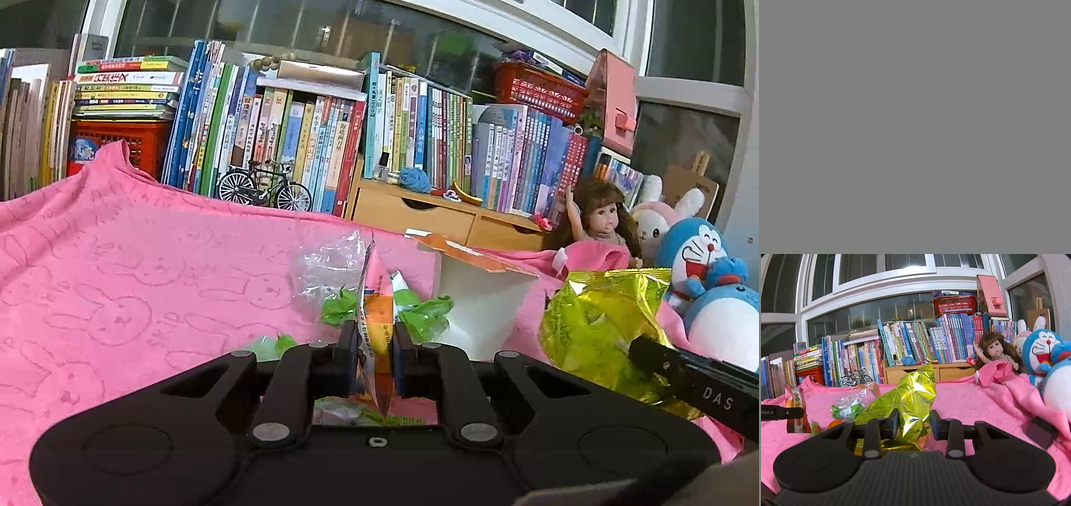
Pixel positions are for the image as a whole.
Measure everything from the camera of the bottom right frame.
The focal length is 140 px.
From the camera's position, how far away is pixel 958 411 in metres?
0.376

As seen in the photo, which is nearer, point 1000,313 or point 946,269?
point 1000,313

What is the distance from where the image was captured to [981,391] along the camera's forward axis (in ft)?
1.554

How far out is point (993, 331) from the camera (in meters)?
0.495

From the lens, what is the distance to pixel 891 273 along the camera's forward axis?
679 millimetres

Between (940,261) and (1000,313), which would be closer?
(1000,313)

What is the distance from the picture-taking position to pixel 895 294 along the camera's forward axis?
747 mm

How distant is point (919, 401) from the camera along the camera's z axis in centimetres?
14.0

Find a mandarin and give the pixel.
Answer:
(834, 423)

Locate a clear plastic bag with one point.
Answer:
[848,404]

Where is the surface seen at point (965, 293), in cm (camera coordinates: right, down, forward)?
(25.1, -40.7, 58.7)

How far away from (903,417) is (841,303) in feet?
3.148

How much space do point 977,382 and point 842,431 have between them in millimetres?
527

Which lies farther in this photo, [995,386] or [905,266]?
[905,266]

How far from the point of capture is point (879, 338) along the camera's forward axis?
65.5cm

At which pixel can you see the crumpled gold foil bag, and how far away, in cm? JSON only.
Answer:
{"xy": [914, 393], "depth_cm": 14.6}

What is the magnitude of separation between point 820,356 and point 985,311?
873 mm

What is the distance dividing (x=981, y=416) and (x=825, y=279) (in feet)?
4.394

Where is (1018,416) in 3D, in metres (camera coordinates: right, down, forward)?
(0.252, 0.094, 0.270)

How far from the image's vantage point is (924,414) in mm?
134
